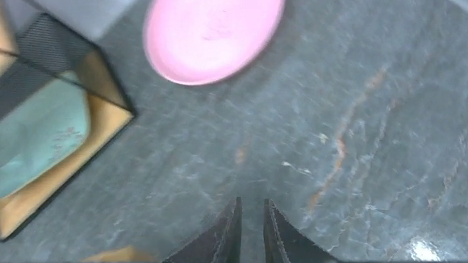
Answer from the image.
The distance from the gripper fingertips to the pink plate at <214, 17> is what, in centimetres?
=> 34.9
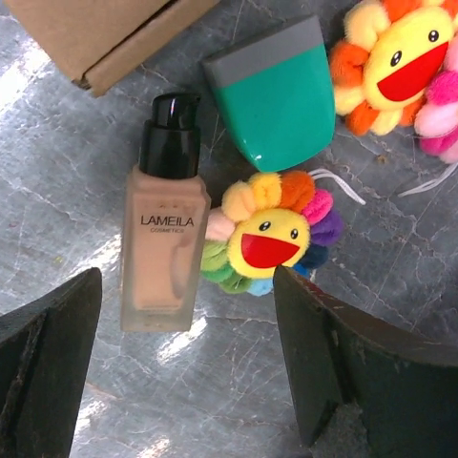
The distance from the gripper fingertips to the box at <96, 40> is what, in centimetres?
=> 9.1
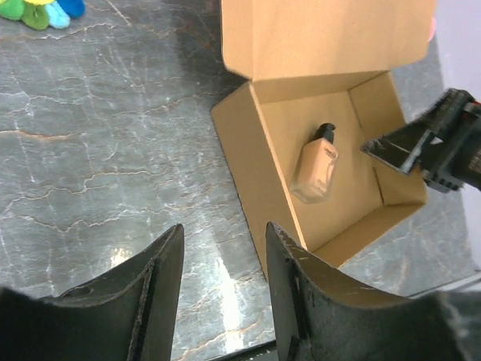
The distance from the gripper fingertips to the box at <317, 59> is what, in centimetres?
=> 22.4
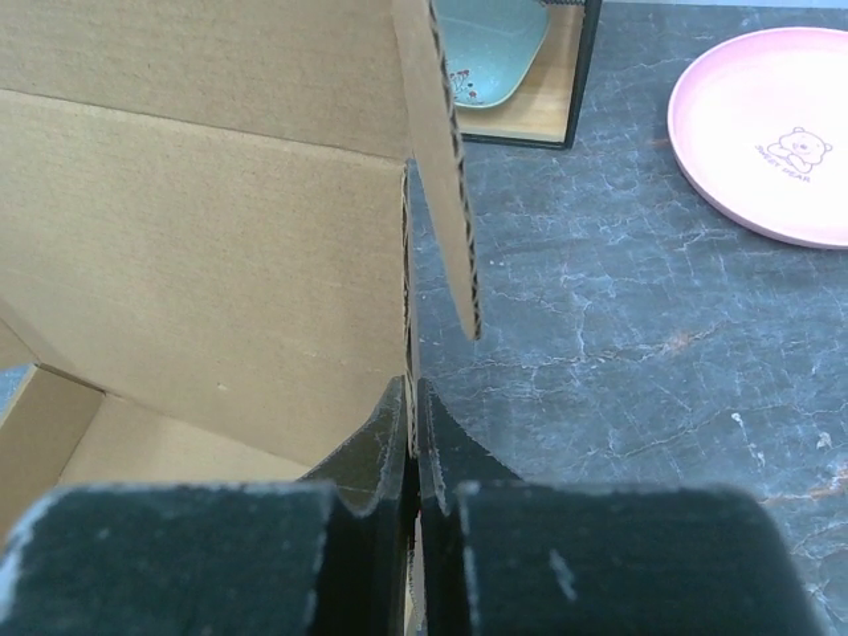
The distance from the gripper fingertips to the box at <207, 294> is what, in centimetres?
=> 8.1
